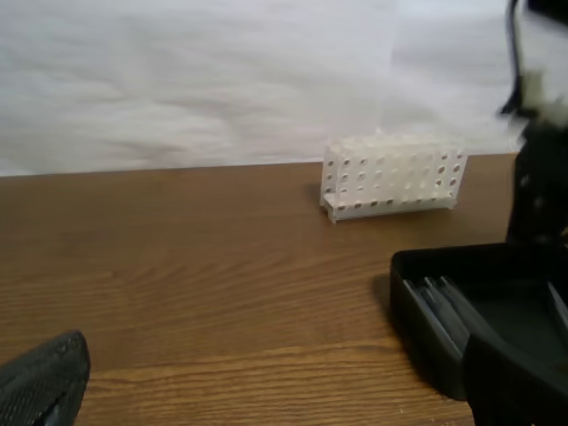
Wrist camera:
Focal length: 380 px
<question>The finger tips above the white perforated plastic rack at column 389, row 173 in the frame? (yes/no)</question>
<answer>no</answer>
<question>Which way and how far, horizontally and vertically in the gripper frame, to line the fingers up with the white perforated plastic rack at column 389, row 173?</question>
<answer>right: 0.133 meters / down: 0.089 meters</answer>
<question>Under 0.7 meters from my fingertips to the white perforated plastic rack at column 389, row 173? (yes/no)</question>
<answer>yes</answer>
